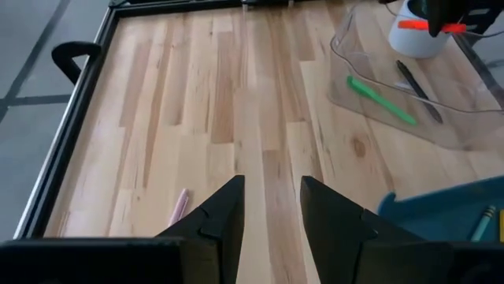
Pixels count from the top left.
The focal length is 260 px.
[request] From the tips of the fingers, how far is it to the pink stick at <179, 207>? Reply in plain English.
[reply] I estimate 11.4 in.
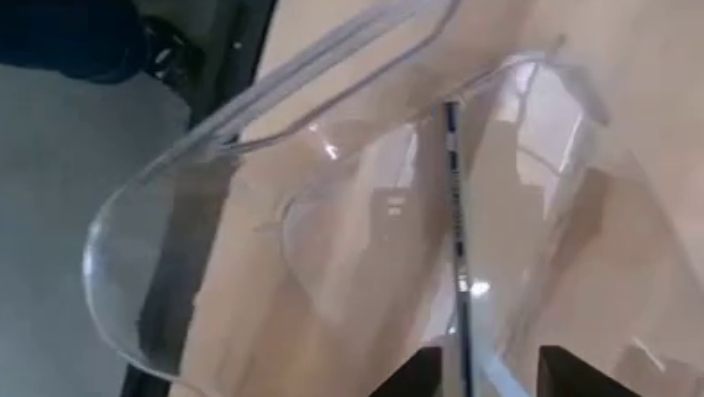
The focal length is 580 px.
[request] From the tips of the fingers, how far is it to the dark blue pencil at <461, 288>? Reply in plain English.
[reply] I estimate 5.6 in.
